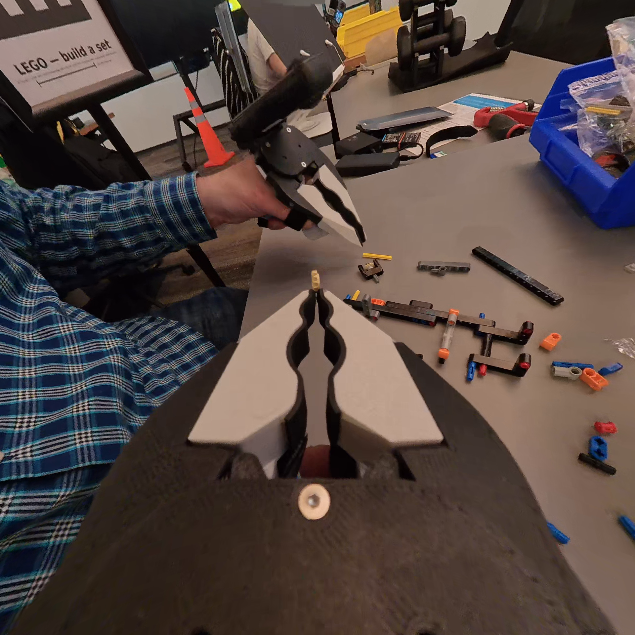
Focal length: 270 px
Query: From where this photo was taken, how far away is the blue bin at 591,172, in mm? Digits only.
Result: 275
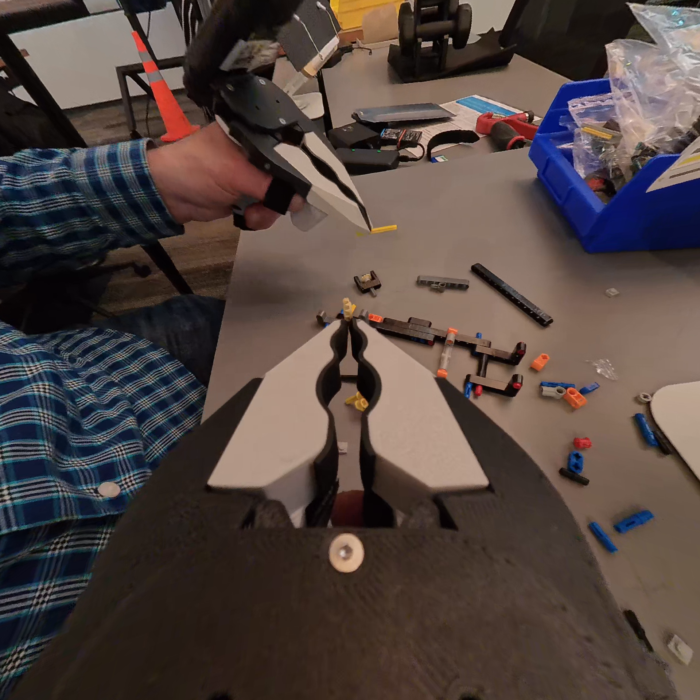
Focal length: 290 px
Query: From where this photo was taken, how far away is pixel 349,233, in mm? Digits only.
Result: 406
